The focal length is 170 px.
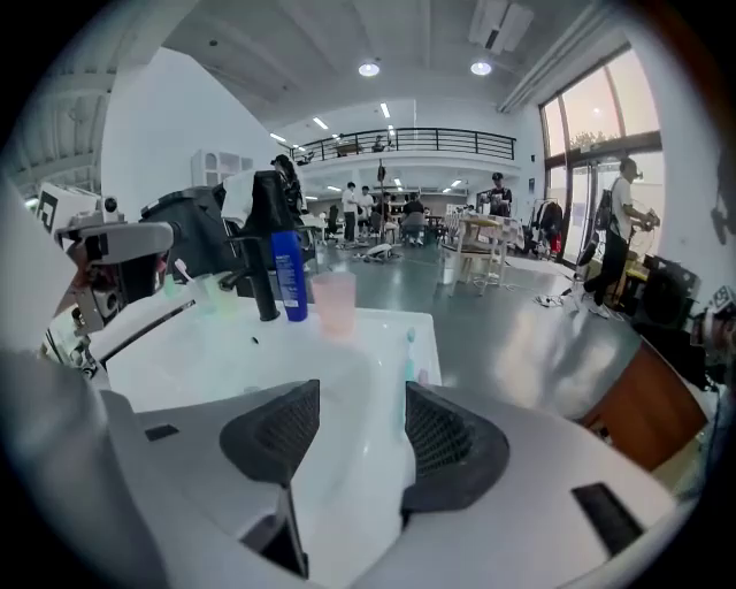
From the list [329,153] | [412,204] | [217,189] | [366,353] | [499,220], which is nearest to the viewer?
[366,353]

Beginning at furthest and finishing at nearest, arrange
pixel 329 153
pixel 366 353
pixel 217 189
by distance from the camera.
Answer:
pixel 329 153
pixel 217 189
pixel 366 353

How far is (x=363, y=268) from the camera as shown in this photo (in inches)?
94.95

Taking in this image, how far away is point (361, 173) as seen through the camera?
4.924 meters

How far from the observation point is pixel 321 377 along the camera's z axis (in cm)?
23.1

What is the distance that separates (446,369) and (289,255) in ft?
2.852

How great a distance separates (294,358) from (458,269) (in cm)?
151.9

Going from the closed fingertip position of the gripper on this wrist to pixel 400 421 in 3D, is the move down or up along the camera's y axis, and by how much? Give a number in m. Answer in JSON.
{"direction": "down", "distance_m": 0.085}

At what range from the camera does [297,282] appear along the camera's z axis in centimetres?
31.8

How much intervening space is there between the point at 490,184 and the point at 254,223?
6935 millimetres

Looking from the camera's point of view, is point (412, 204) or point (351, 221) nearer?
point (412, 204)

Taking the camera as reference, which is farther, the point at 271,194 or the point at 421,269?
the point at 421,269

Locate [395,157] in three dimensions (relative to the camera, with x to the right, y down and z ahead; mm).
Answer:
(944, -4195, 4291)

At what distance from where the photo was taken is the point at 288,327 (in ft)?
1.114

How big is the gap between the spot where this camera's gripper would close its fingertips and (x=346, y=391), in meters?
0.125

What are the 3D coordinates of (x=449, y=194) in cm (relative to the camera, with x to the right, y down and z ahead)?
(300.3, -360.9, 519.9)

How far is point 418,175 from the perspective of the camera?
4.858 m

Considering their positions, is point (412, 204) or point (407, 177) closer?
point (412, 204)

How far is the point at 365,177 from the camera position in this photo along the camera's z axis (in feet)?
16.639

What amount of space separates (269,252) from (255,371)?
0.997 m

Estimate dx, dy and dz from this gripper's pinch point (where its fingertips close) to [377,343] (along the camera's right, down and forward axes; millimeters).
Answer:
(32, 24, 182)

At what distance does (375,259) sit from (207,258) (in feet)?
7.187

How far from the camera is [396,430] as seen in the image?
15.9 centimetres

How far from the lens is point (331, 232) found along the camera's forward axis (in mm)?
4706

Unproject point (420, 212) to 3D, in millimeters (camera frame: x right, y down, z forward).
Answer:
(1163, -1751, 3239)

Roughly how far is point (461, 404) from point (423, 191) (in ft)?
22.009

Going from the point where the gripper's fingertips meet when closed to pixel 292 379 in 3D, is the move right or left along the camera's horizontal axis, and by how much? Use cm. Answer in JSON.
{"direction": "left", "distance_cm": 9.3}
